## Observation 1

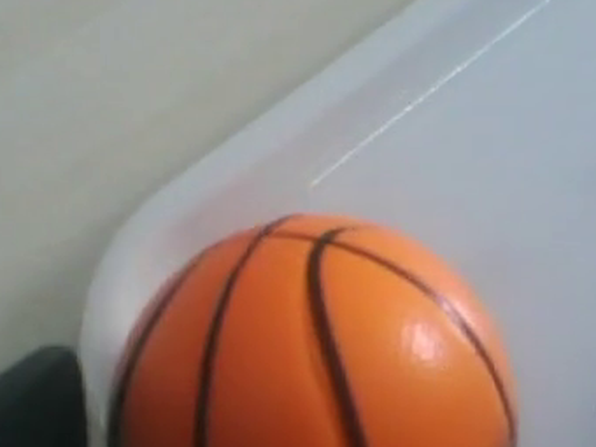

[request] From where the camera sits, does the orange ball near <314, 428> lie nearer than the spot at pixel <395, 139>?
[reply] yep
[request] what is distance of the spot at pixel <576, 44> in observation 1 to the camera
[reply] About 18.1cm from the camera.
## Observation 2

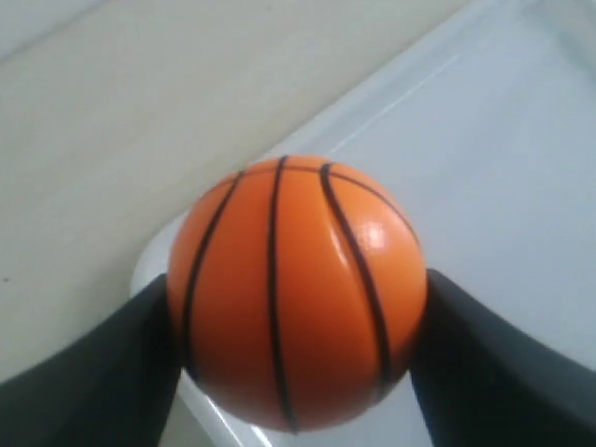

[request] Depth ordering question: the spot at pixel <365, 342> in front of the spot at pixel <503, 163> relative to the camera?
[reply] yep
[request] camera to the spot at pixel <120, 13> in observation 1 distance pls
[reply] Looks like 18.2cm.
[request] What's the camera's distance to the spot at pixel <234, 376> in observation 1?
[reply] Its depth is about 10.6cm.
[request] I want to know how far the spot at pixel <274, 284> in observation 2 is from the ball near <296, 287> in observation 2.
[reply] I'd say 0.4cm.
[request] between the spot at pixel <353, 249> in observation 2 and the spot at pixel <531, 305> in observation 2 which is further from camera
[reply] The spot at pixel <531, 305> in observation 2, by depth.
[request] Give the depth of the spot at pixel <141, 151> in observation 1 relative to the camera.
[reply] Depth: 17.5cm.
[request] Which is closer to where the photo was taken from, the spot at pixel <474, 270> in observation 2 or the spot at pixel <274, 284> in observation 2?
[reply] The spot at pixel <274, 284> in observation 2 is closer.
